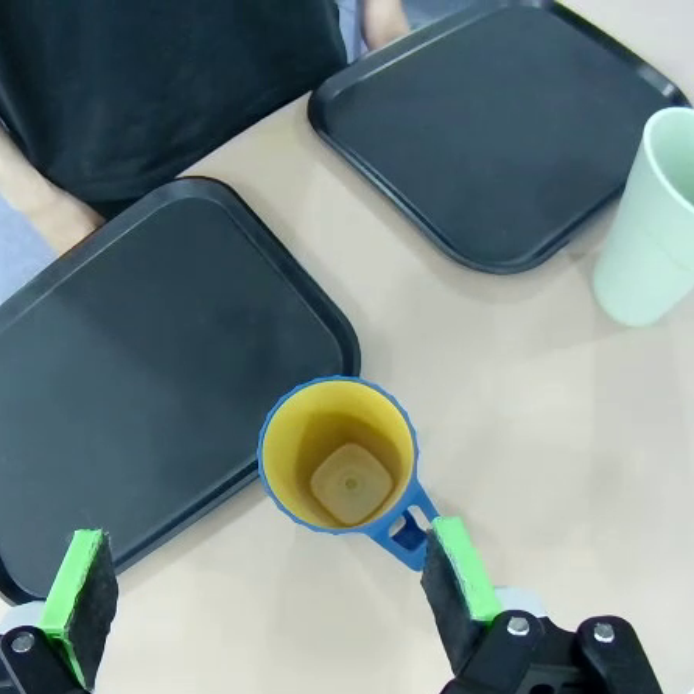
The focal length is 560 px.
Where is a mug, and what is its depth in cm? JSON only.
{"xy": [338, 452], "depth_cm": 37.9}
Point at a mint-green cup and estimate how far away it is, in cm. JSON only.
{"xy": [652, 248], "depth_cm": 27.5}
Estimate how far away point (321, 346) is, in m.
0.41
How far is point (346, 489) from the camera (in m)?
0.37
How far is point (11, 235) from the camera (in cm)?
169.4
